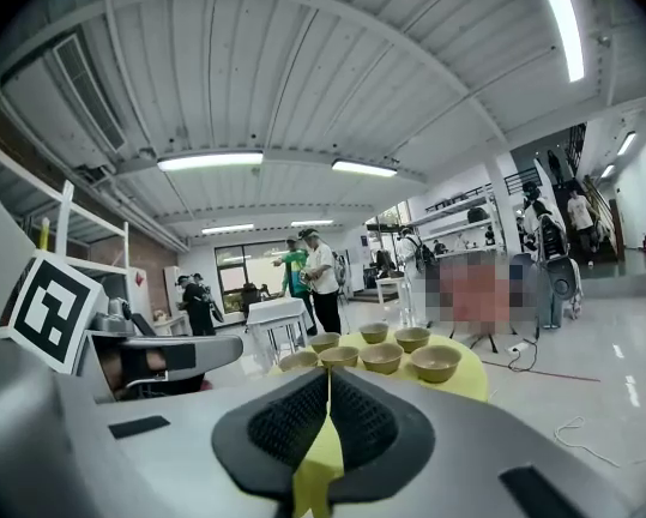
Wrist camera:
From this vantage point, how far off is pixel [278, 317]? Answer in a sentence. Pixel [278, 317] appears at a camera distance of 79.9 in.
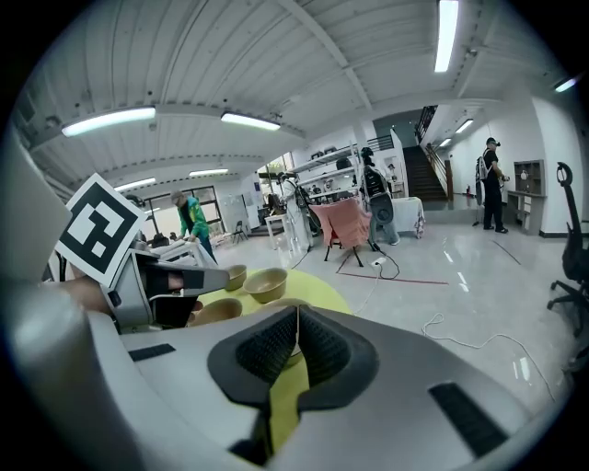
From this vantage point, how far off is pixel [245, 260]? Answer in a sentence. Pixel [245, 260] appears at a camera distance of 120.4 in.
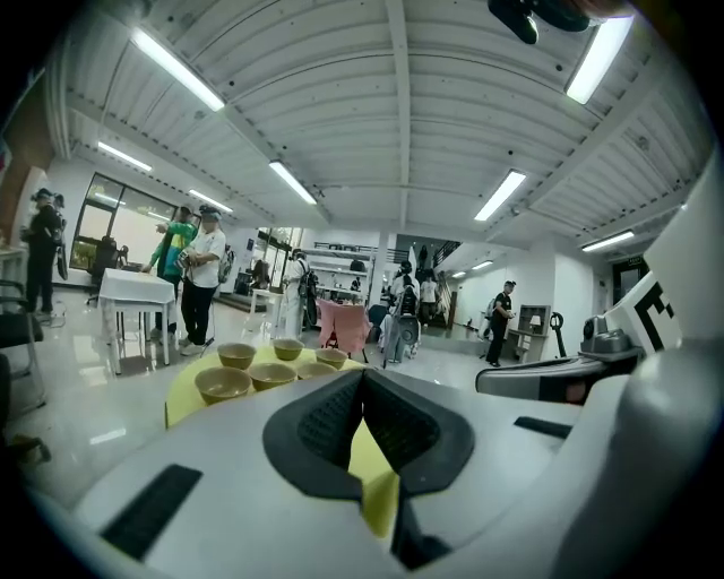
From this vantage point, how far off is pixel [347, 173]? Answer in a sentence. Pixel [347, 173] appears at a camera distance of 104.9 in.
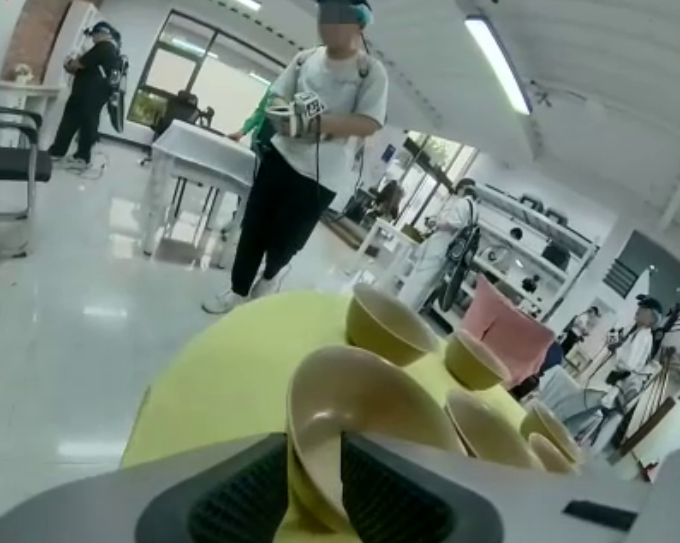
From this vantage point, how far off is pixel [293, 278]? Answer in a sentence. Pixel [293, 278] appears at a camera distance of 93.0 in.
